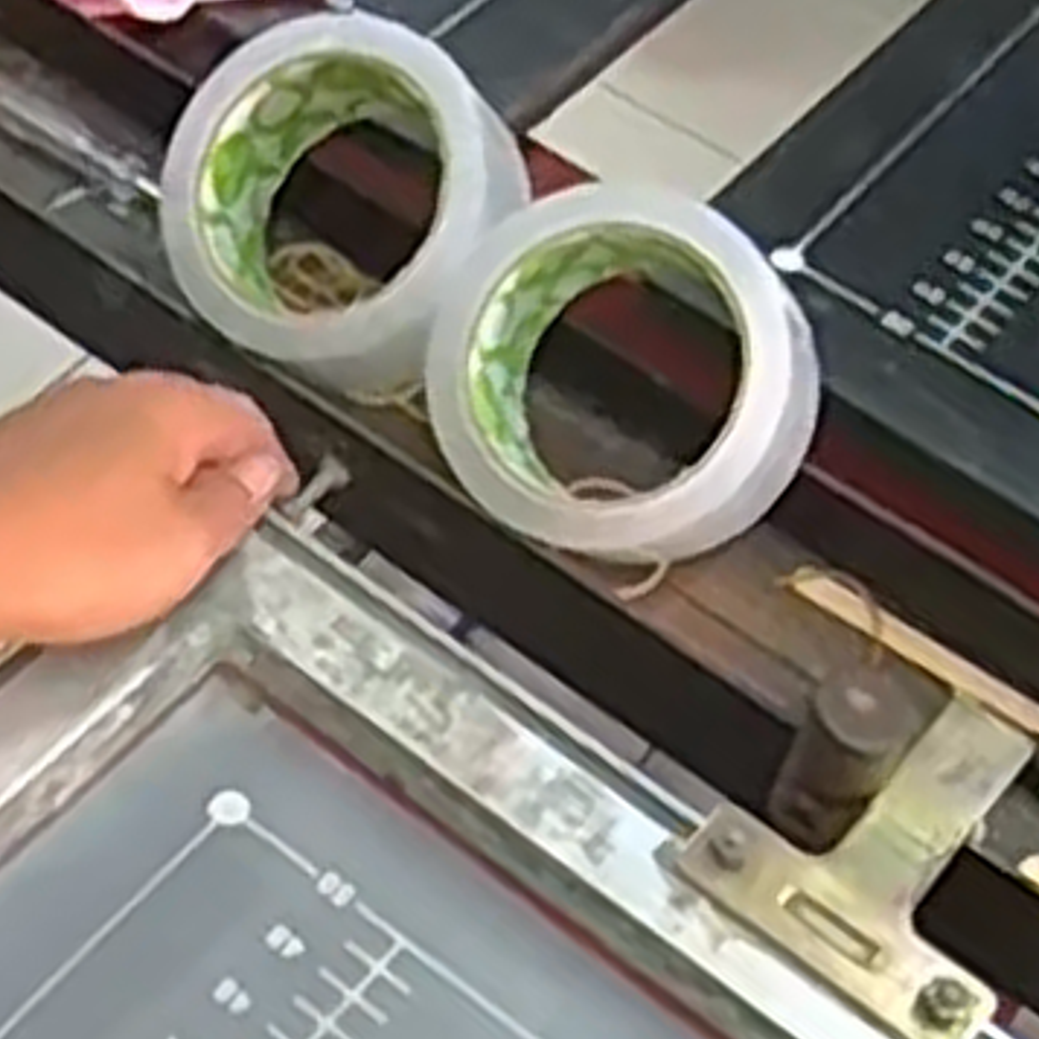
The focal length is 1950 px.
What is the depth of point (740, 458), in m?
0.522
